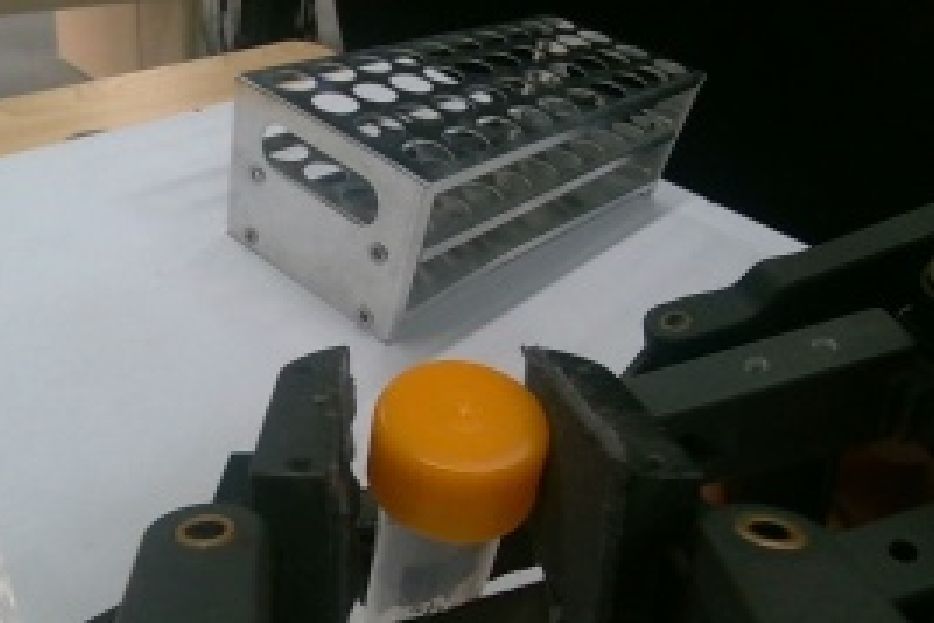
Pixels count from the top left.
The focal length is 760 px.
### Does the orange cap surpass 0.04 meters in width?
Nope.

